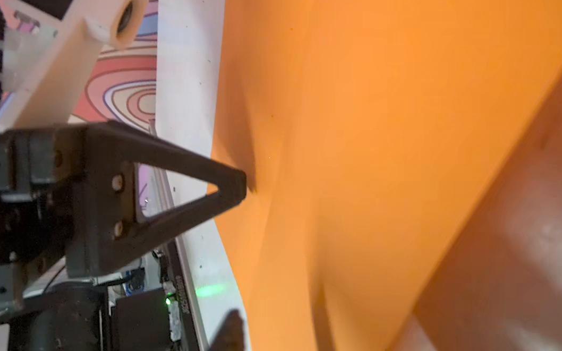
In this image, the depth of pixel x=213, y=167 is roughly 7.7 in.
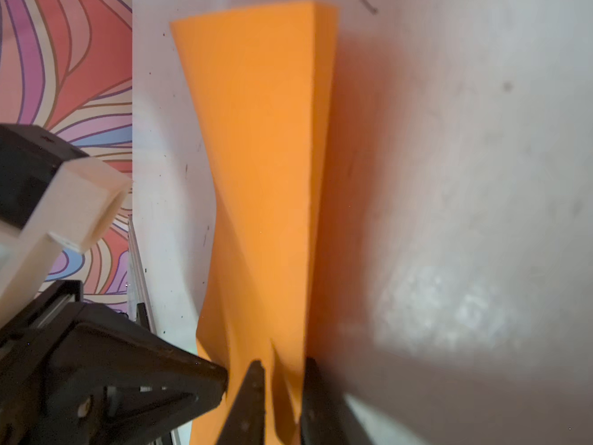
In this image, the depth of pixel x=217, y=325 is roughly 6.8 in.
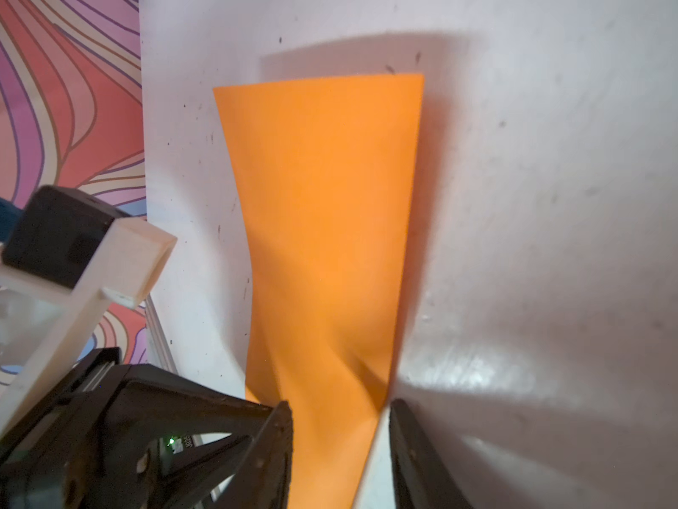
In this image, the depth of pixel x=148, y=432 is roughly 5.1 in.
